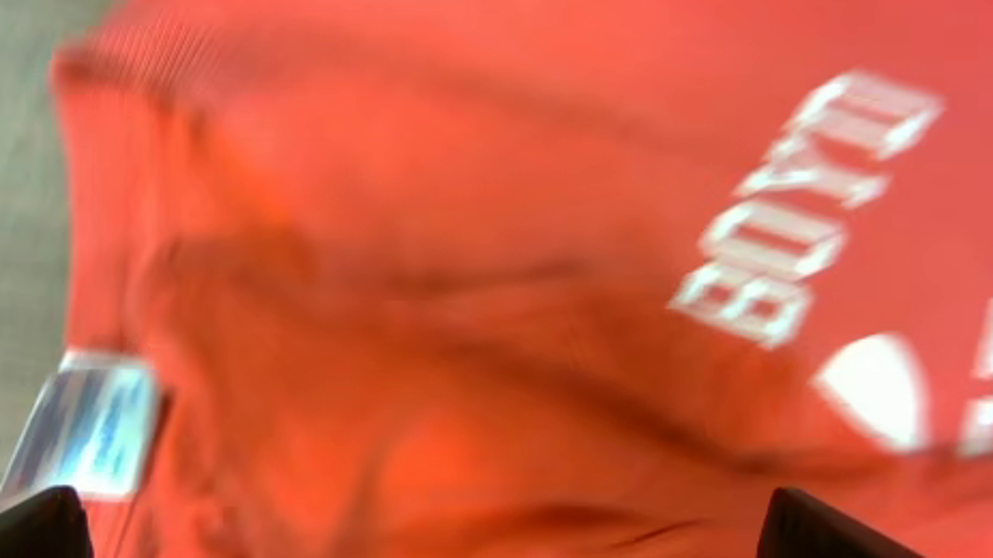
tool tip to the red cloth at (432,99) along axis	0.118 m
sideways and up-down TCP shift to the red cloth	right by 0.001 m, up by 0.033 m
